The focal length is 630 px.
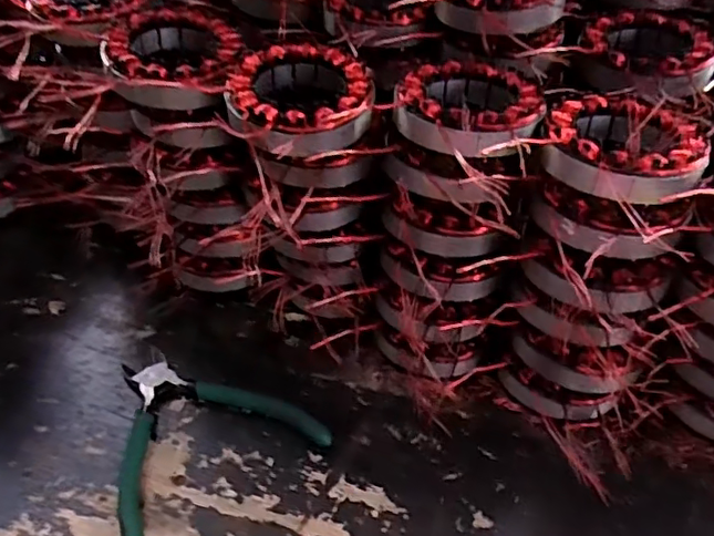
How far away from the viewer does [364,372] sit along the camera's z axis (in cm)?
45.2

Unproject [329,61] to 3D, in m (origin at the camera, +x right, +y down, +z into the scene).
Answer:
(-0.017, -0.129, 0.394)

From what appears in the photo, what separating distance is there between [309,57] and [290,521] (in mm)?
281

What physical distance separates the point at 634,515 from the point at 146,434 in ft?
1.001

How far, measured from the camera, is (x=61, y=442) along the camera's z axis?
398mm

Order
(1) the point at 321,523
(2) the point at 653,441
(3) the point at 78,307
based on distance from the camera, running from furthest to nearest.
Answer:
(3) the point at 78,307, (2) the point at 653,441, (1) the point at 321,523

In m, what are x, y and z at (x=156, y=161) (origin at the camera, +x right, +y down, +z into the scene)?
(-0.130, -0.069, 0.409)

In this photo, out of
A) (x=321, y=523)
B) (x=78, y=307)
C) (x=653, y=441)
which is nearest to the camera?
(x=321, y=523)

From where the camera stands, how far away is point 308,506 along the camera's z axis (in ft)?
1.235

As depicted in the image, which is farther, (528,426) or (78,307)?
(78,307)

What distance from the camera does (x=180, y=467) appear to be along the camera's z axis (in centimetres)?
39.0

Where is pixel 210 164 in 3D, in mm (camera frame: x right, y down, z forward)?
(-100, -70, 430)

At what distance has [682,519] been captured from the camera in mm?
378

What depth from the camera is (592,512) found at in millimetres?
378

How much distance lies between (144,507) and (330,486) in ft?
0.360

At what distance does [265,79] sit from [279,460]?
9.29 inches

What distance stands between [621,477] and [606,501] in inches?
1.09

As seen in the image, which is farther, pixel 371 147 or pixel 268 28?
pixel 268 28

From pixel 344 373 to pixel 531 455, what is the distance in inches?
5.37

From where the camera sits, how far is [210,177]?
0.436 metres

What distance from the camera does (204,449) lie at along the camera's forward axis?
399mm

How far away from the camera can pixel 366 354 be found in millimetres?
462

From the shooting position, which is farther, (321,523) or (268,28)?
(268,28)
